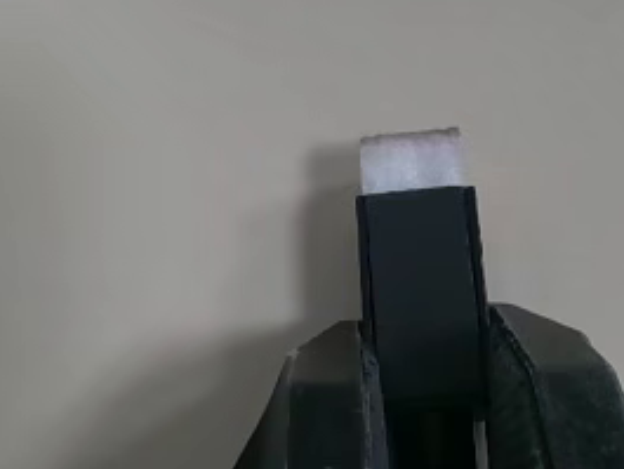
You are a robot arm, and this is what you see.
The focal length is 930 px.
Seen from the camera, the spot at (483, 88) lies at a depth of 11.3 centimetres.
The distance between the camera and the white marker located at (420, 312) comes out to 9.6 centimetres.
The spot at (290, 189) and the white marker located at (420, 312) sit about 2.3 centimetres from each other.
